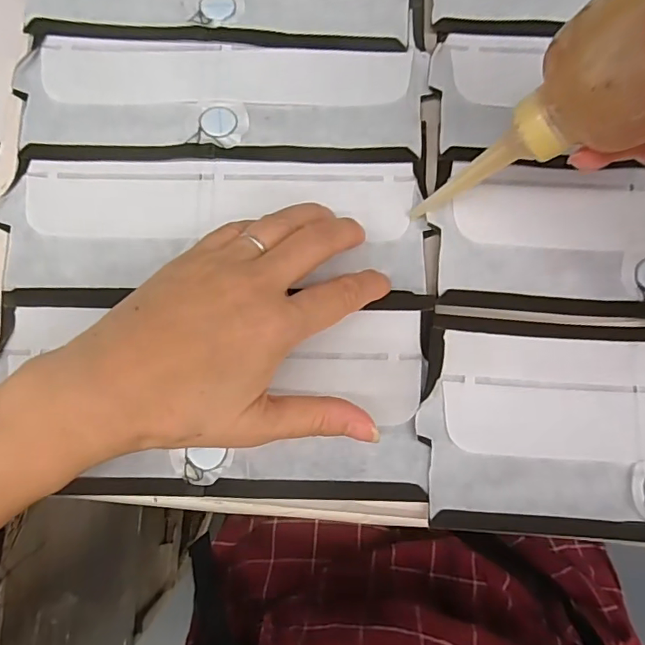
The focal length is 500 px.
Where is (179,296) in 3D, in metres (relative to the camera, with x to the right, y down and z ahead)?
(-0.063, -0.011, 0.215)

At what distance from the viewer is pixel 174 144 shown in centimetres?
29.1

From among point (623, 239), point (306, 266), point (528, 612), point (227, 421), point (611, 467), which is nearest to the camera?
point (227, 421)

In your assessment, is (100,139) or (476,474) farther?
(100,139)

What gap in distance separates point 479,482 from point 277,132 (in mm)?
223

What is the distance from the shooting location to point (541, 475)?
0.868 feet

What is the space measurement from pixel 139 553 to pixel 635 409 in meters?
0.563

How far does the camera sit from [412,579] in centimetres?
40.3

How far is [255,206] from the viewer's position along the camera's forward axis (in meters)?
0.291

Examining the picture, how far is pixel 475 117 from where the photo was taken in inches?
12.08

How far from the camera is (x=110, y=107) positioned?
29.7cm

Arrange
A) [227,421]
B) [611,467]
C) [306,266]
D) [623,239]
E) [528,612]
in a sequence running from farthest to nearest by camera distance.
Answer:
[528,612], [623,239], [611,467], [306,266], [227,421]

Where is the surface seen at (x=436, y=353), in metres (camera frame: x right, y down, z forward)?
(0.058, 0.018, 0.273)

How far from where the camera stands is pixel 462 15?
1.066 ft

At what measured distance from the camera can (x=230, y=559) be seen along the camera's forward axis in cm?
42.4

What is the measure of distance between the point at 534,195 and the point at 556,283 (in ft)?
0.172

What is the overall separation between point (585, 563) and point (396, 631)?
0.911ft

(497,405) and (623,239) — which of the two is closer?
(497,405)

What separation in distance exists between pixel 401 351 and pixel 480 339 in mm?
42

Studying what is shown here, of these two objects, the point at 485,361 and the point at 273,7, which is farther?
the point at 273,7

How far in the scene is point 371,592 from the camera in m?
0.388

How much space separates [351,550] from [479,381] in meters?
0.241

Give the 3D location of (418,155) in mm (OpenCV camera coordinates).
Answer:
(52, -94, 302)
